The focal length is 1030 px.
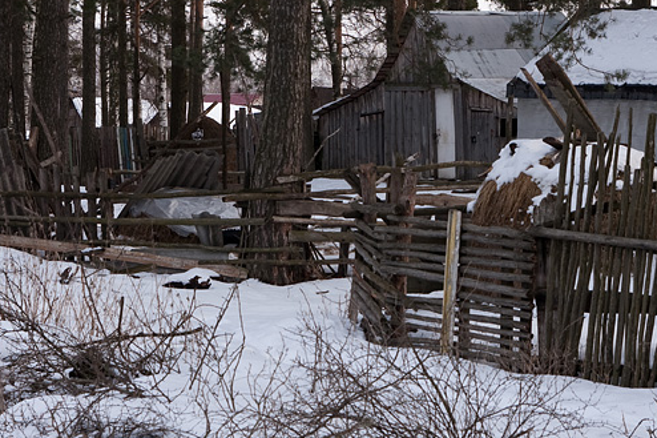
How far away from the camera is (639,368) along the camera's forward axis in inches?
255

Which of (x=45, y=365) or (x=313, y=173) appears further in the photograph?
(x=313, y=173)

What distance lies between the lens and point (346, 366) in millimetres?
5678

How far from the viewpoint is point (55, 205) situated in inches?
472

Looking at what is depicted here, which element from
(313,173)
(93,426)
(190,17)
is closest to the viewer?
(93,426)

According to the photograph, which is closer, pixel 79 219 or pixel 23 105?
pixel 79 219

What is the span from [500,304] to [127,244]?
538 centimetres

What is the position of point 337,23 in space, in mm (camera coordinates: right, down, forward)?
(238, -5389, 28147)

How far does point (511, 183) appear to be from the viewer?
7387 millimetres

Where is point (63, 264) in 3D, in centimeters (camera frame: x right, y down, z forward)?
(-266, 45, 1040)

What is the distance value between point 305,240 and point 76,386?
4.35m

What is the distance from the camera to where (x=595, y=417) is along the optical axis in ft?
18.8

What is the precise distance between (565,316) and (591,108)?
12859 millimetres

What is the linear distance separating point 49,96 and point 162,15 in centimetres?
1622

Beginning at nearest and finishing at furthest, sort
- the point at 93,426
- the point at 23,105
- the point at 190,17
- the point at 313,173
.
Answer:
the point at 93,426 < the point at 313,173 < the point at 23,105 < the point at 190,17

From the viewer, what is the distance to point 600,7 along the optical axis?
540 inches

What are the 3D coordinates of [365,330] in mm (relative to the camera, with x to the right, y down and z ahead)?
(295, 897, 8313)

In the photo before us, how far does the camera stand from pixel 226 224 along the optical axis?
10876 millimetres

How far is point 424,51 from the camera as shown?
13.9m

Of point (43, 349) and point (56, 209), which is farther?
point (56, 209)

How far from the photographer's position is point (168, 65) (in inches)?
1564

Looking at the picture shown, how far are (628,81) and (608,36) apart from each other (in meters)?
1.56

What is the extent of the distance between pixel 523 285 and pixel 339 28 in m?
21.3
